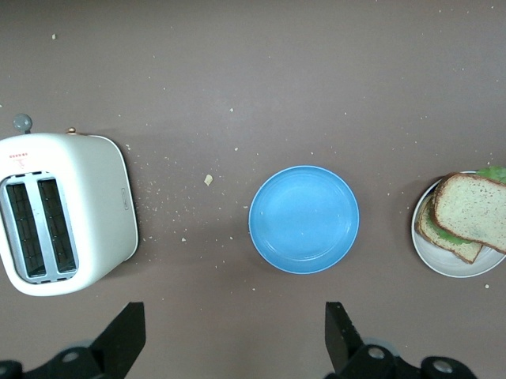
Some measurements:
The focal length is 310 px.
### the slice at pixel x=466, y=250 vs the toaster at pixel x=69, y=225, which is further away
slice

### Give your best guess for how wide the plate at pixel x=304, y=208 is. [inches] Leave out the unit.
7.8

